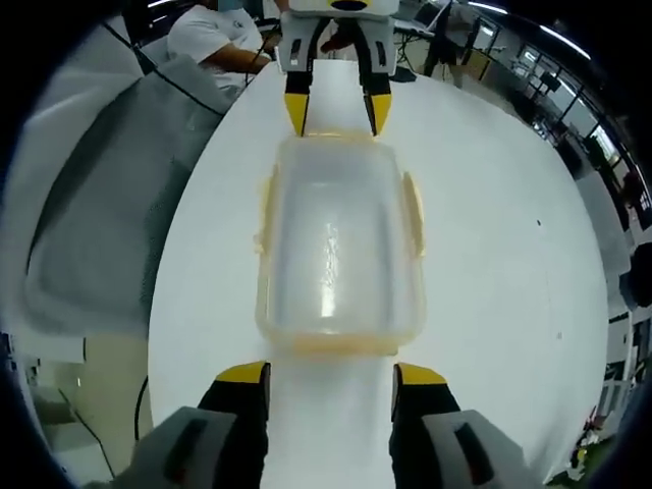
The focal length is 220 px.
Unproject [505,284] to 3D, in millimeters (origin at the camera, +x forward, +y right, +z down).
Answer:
(209, 235, 33)

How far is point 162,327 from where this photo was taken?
7.09 inches

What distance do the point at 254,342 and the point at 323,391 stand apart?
7.9 centimetres

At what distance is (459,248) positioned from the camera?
22.3cm

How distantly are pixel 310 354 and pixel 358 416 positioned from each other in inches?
3.11

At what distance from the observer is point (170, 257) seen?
0.207 metres

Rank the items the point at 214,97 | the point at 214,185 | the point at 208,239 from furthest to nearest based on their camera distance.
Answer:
the point at 214,97, the point at 214,185, the point at 208,239

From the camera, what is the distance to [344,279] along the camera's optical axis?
206 mm

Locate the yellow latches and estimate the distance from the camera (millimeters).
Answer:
[412,209], 232 millimeters

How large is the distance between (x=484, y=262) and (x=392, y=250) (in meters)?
0.130

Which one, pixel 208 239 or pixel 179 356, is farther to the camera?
pixel 208 239

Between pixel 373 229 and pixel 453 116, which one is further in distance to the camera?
pixel 453 116

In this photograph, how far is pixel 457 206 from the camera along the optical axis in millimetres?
243

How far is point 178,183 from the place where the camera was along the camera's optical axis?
26.4cm

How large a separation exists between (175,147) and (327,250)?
0.300 m

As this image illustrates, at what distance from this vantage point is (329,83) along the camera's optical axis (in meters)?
0.340

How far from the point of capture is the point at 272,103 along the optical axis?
0.307m

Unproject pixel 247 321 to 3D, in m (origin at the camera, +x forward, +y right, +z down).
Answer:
(0.190, -0.077, 0.059)
